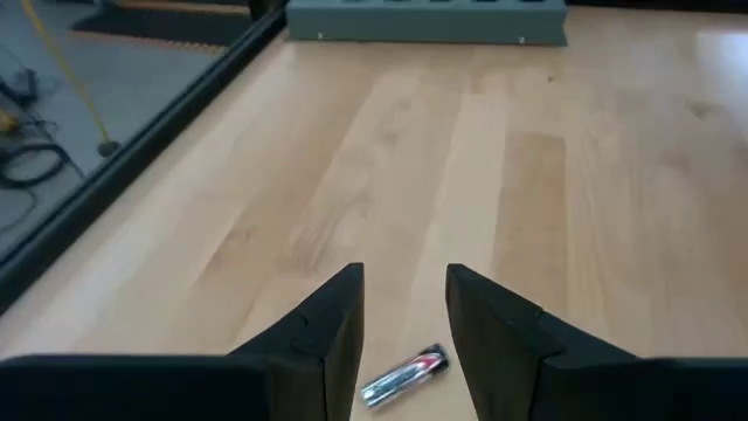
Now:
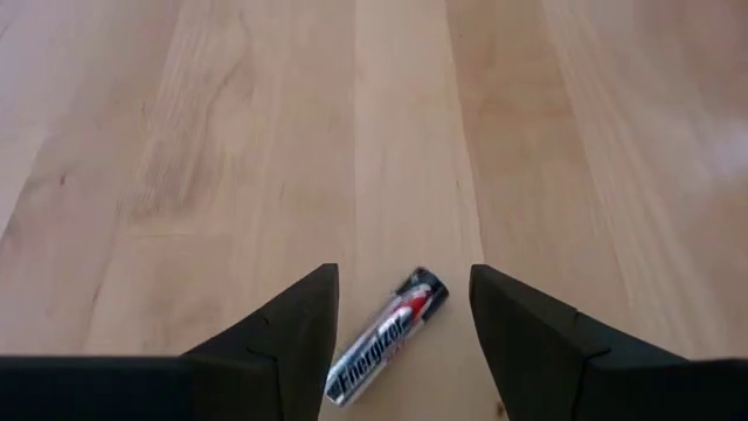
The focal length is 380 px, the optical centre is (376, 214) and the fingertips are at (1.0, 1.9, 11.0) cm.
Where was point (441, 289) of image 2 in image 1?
[446, 358]
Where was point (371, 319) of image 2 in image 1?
[399, 365]
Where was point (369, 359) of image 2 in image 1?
[391, 386]
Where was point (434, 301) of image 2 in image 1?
[440, 363]
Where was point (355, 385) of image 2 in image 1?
[378, 399]
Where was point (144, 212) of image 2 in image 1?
[288, 267]
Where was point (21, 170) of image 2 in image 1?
[226, 224]
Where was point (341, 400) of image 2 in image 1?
[369, 405]
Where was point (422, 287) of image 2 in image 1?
[435, 354]
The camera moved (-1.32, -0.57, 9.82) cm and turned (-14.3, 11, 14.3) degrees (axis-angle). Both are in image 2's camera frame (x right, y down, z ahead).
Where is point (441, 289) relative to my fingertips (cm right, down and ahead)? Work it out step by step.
In image 1: (446, 358)
Lens distortion: small
With the camera's turn undone = (446, 358) rotated by (14.3, -11, -14.3) degrees = (390, 245)
Shift in x = 390 - 441 = -51 px
Pixels from centre = 390 - 376 = 14 px
Depth = (focal length × move right - pixels from centre × move ahead) / shift = (380 × (-1.32) - 14 × 9.82) / (-51) = (-501.6 - 137.48) / (-51) = -639.08 / (-51) = 12.5 cm
Right of the camera = (x - centre x) × depth / focal length = (441 - 376) × 12.5 / 380 = 2.1 cm
Down from the camera = (y - centre y) × depth / focal length = (289 - 214) × 12.5 / 380 = 2.5 cm
Offset = (right, down, depth) - fingertips = (2.1, 2.5, 12.5) - (1.0, 1.9, 11.0) = (1.1, 0.6, 1.5) cm
Between the fingers? maybe
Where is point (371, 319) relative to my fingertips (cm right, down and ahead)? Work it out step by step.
In image 1: (399, 365)
Lens distortion: small
With the camera's turn undone = (399, 365) rotated by (14.3, -11, -14.3) degrees = (350, 263)
Shift in y = 263 - 319 = -56 px
Pixels from centre = 263 - 214 = 49 px
Depth = (focal length × move down - pixels from centre × move ahead) / shift = (380 × (-0.57) - 49 × 9.82) / (-56) = (-216.6 - 481.18) / (-56) = -697.78 / (-56) = 12.5 cm
Right of the camera = (x - centre x) × depth / focal length = (371 - 376) × 12.5 / 380 = -0.2 cm
Down from the camera = (y - centre y) × depth / focal length = (319 - 214) × 12.5 / 380 = 3.5 cm
Offset = (right, down, depth) - fingertips = (-0.2, 3.5, 12.5) - (1.0, 1.9, 11.0) = (-1.2, 1.6, 1.5) cm
Between the fingers? no
